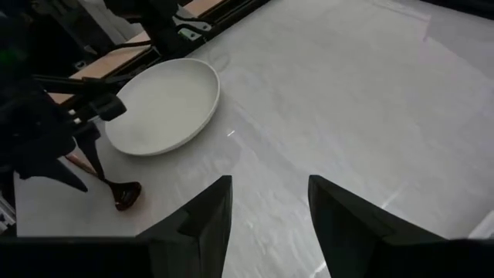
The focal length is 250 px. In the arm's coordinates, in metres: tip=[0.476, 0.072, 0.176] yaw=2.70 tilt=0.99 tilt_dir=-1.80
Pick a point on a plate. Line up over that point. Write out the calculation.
Plate: at (168, 96)
Where the gripper would land: (312, 253)
Gap right in the picture: about -0.203 m
Gap up in the picture: about 0.252 m
Picture right, in the arm's axes = (cos(yaw), sin(yaw)) = (cos(2.70), sin(2.70)) = (-0.904, 0.427)
Picture up, in the arm's axes = (-sin(yaw), cos(yaw)) = (-0.427, -0.904)
Move = gap right * picture right + gap up * picture up = -0.203 * (-0.904, 0.427) + 0.252 * (-0.427, -0.904) = (0.076, -0.314) m
New position = tip + move = (0.476, 0.072) + (0.076, -0.314) = (0.552, -0.242) m
Distance to move = sqrt(0.076^2 + (-0.314)^2) = 0.323 m
Lined up already (within 0.02 m)? 0.323 >= 0.02, so no
